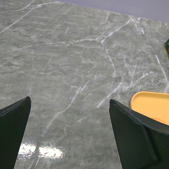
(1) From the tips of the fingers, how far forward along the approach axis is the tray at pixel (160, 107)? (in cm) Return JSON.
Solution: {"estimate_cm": 5.4}
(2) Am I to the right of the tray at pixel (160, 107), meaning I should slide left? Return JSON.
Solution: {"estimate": false}
